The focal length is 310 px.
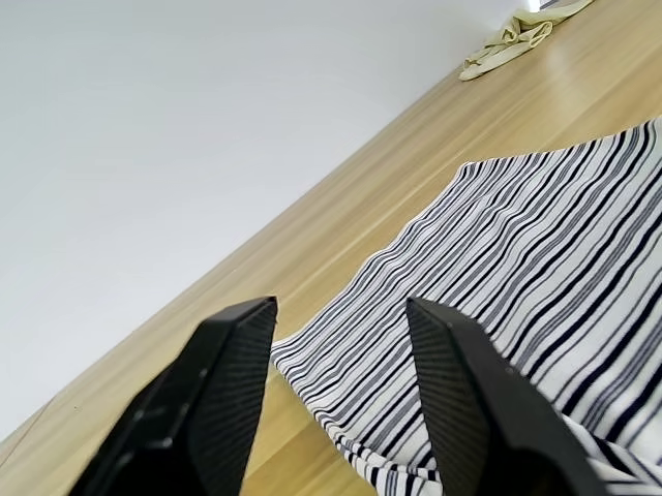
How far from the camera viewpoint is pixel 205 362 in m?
0.061

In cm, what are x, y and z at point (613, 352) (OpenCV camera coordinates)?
(12.1, 3.7, 13.6)

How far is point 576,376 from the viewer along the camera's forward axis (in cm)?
13.7

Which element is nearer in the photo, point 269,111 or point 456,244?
point 456,244

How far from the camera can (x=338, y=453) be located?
0.179 meters

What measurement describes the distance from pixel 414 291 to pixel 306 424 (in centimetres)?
12.8

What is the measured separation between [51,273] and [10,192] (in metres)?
0.130

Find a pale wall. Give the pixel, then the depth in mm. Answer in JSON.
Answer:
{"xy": [156, 124], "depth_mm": 505}

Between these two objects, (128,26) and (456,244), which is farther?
(128,26)

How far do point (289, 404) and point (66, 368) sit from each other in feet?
1.738

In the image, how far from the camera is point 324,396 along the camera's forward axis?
0.219 m

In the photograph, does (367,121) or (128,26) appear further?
(367,121)

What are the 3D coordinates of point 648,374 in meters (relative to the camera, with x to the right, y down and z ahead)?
(0.123, 0.042, 0.122)

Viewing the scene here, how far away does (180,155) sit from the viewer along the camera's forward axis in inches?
20.89

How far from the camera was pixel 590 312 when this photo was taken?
0.512ft

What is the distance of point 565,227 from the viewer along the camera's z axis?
0.208m

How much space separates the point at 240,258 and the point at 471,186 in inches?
16.07

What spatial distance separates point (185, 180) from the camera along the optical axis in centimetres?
54.5

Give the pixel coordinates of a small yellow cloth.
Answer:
(517,31)
